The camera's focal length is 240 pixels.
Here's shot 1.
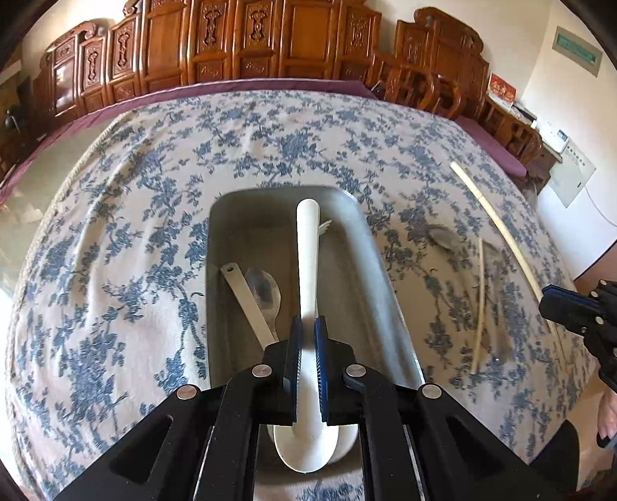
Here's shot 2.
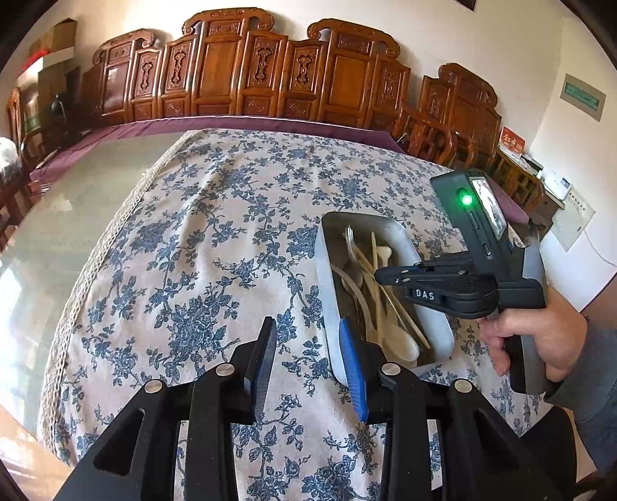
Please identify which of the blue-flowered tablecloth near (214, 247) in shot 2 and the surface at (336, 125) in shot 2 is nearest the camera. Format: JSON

{"answer": "blue-flowered tablecloth near (214, 247) in shot 2"}

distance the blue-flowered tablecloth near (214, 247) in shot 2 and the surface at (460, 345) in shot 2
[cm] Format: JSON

{"answer_cm": 35.9}

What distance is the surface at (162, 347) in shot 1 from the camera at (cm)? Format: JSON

{"answer_cm": 16.0}

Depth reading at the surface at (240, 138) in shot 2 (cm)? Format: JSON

{"answer_cm": 59.2}

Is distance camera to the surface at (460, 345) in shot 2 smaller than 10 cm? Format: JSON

{"answer": false}

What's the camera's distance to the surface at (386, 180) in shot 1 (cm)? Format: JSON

{"answer_cm": 32.3}

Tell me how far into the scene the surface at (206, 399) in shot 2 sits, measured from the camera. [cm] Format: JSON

{"answer_cm": 5.9}

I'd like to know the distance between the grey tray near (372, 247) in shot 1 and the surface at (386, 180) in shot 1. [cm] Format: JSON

{"answer_cm": 18.4}

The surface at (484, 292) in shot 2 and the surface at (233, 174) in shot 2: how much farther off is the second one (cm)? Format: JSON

{"answer_cm": 30.3}

